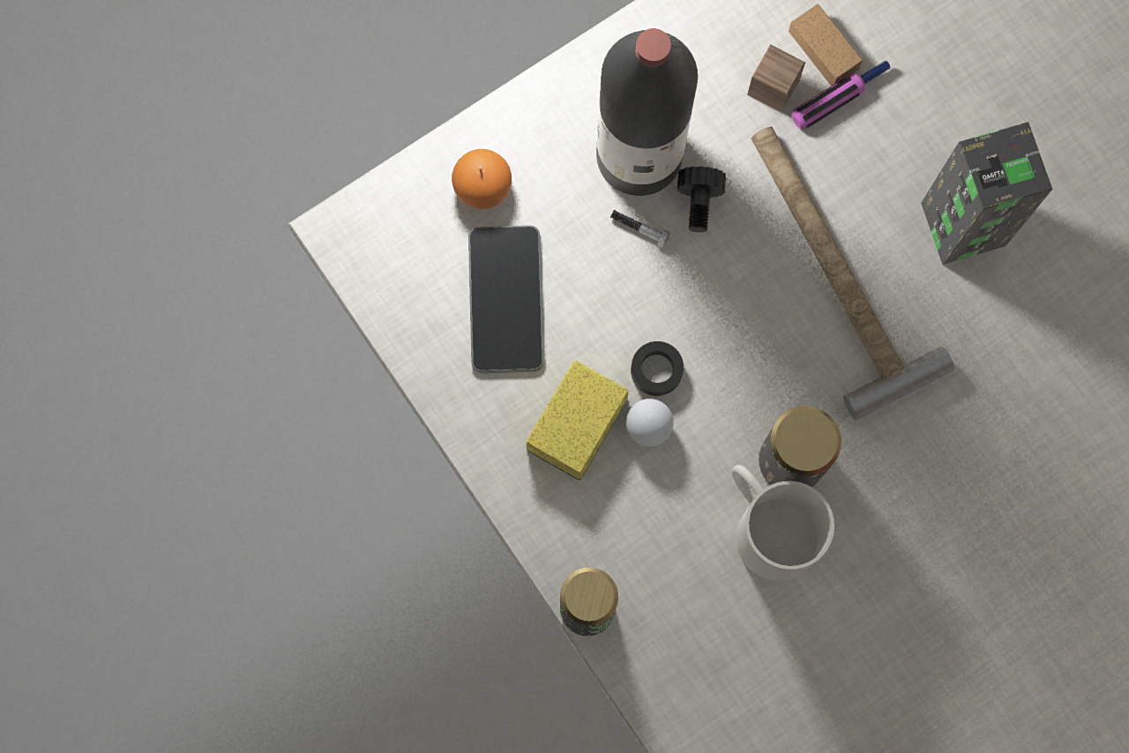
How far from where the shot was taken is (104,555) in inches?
113.97

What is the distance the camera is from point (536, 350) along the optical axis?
202.0 cm

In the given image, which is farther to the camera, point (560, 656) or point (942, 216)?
point (560, 656)

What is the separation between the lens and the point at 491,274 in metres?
2.035

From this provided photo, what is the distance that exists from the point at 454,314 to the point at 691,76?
1.210 ft

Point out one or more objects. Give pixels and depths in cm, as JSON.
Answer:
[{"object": "bolt", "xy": [700, 192], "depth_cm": 202.7}, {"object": "screwdriver", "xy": [834, 97], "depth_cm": 205.8}]

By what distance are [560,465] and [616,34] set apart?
1.503 ft

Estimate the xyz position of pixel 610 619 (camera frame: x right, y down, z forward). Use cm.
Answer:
(4.3, 22.7, 189.7)

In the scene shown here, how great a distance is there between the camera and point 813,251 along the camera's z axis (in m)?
2.034

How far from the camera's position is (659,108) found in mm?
1821

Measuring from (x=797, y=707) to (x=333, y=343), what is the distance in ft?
3.944

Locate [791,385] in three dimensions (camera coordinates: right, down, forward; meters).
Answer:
(0.226, 0.009, 2.022)

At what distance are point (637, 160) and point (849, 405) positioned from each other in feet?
1.051

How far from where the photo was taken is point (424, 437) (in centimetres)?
293.0

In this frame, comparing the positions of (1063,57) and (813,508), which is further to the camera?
(1063,57)

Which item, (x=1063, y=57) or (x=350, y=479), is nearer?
(x=1063, y=57)

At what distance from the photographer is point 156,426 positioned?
2932 mm

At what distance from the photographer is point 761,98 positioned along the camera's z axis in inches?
81.46
